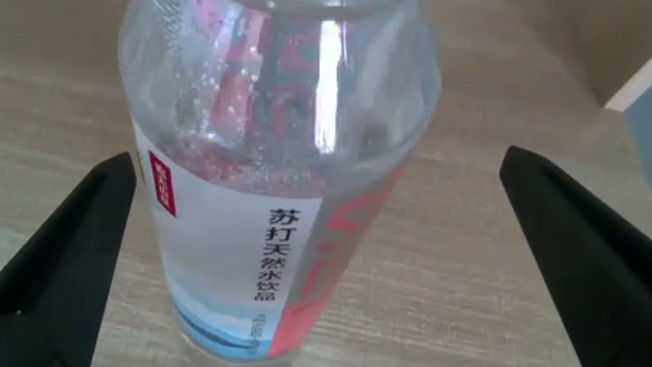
Input: Find the distance between the spot at pixel x=537, y=189 and the camera.
A: 7.9 inches B: 4.2 inches
Output: B
Input: Camera-to-spot at pixel x=77, y=341 range?
A: 1.9 inches B: 3.2 inches
Output: B
Input: What's the camera's distance to the spot at pixel x=513, y=233?
A: 20.5 inches B: 10.5 inches
Output: B
